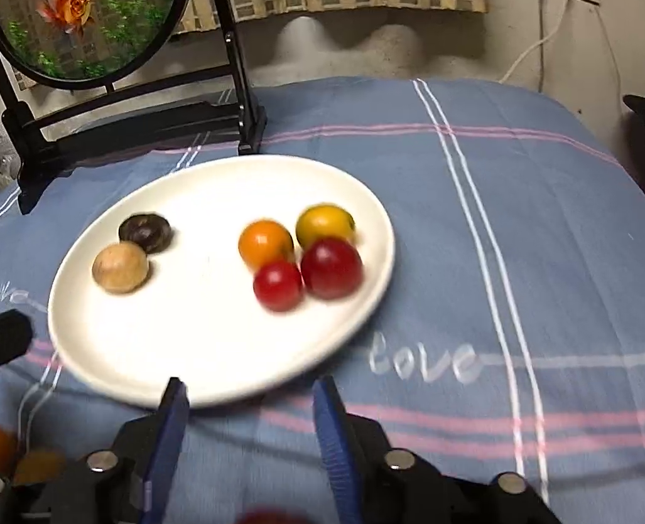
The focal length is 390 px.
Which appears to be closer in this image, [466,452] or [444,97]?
[466,452]

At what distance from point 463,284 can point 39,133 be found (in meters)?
0.600

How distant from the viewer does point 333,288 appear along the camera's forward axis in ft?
0.770

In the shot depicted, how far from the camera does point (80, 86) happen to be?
39.2 centimetres

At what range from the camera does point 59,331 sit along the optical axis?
213mm

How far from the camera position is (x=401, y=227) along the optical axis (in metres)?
0.295

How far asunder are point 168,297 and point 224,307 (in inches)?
1.89

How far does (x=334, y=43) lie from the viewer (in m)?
0.934

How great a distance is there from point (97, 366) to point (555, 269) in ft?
1.048

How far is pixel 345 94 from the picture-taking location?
51.0 centimetres

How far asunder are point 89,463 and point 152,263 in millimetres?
252

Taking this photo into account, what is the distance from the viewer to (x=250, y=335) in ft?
0.772

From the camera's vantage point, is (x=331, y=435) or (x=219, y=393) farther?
(x=219, y=393)

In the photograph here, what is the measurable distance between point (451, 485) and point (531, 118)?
476 millimetres

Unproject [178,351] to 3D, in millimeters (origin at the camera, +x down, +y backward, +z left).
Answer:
(57, -229, 91)

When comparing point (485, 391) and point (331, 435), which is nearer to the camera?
point (331, 435)

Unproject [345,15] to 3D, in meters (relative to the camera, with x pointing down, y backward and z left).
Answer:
(-0.651, -0.875, -0.089)

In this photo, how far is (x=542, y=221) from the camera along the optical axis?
0.280m

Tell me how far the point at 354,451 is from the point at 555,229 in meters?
0.273

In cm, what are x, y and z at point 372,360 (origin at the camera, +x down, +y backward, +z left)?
(5.6, -21.7, -3.0)

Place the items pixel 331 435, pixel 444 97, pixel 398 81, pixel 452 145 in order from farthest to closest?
pixel 398 81 → pixel 444 97 → pixel 452 145 → pixel 331 435

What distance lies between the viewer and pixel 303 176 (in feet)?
1.088

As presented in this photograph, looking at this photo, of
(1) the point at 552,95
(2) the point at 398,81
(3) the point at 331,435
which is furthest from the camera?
(1) the point at 552,95
